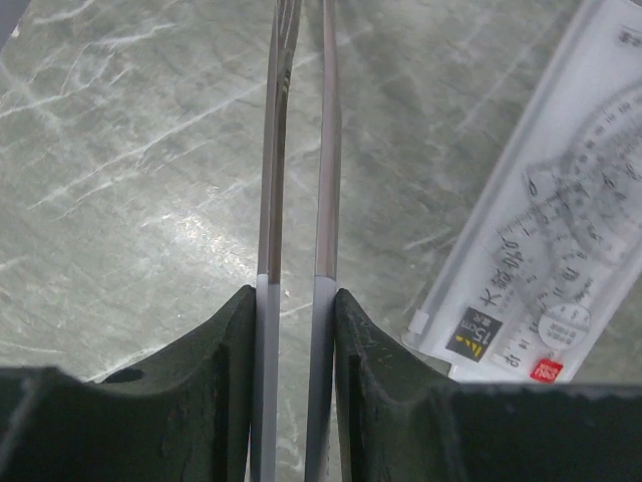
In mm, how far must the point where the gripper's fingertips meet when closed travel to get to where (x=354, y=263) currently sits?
72

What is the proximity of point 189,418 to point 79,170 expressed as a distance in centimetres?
20.1

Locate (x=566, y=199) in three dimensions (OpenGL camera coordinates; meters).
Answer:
(0.112, 0.019, -0.197)

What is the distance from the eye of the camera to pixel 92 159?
0.22 m

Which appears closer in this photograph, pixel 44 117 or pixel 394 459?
pixel 394 459

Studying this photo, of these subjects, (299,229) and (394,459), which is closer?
(394,459)

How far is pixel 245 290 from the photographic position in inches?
5.34

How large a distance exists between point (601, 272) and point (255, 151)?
0.567 feet

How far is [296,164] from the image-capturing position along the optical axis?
0.21 meters

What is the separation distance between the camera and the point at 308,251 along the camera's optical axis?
217mm

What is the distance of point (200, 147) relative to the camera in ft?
0.69

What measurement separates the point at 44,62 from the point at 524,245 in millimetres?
249

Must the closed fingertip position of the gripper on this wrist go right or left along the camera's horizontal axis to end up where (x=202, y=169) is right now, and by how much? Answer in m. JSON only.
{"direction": "left", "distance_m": 0.051}

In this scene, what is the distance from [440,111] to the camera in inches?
7.79

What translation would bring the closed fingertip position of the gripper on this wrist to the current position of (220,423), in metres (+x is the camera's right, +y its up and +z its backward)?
(-0.011, -0.015, 0.070)

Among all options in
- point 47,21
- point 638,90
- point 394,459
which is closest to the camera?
point 394,459

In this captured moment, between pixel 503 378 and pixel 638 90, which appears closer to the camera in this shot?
pixel 638 90

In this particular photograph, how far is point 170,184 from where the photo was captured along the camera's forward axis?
217 mm

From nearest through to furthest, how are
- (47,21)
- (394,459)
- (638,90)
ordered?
(394,459) < (638,90) < (47,21)

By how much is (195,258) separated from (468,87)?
15.6cm

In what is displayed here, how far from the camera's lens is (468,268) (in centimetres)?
20.8

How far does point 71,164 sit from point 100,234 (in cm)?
3.9

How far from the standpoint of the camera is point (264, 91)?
20.3 cm

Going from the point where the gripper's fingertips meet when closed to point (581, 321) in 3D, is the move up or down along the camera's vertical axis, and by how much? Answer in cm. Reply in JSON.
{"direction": "down", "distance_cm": 2.0}

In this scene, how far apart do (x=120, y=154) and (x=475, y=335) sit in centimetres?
19.9

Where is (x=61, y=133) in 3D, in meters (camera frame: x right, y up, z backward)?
(-0.132, 0.055, -0.217)

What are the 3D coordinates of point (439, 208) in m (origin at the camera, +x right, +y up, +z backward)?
(0.056, 0.015, -0.207)
